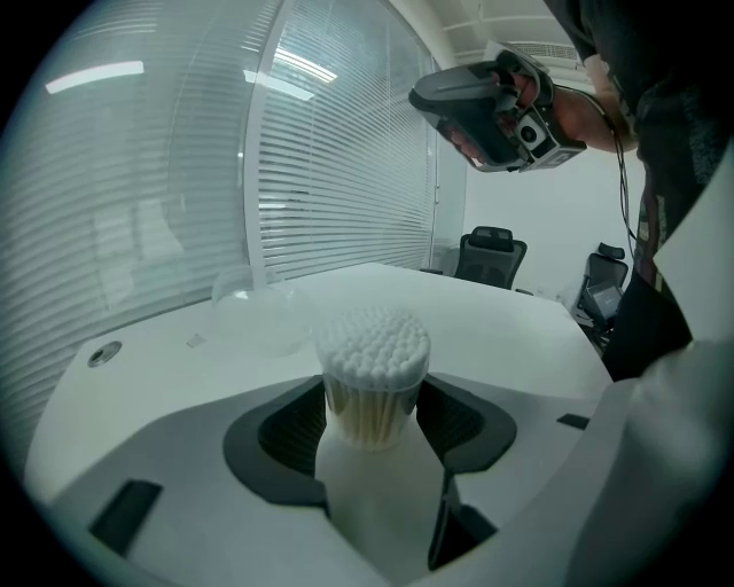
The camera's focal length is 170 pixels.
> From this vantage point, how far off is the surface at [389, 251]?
29.8 inches
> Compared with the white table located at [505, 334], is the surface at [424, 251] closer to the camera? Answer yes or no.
No
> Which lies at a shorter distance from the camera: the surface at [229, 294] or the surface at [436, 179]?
The surface at [229, 294]
